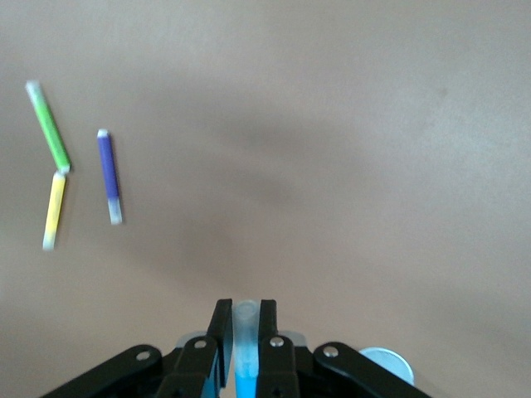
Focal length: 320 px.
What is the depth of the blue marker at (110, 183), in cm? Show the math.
Physical size ≈ 13.9 cm
Edges: (102, 129), (117, 224)
Size in pixels = sqrt((117 - 102)^2 + (224 - 129)^2) = 96 px
Depth = focal length * physical size / size in pixels = 320 * 13.9 / 96 = 46.3 cm
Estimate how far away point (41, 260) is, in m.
0.54
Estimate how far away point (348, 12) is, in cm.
34.5
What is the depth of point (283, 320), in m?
0.45
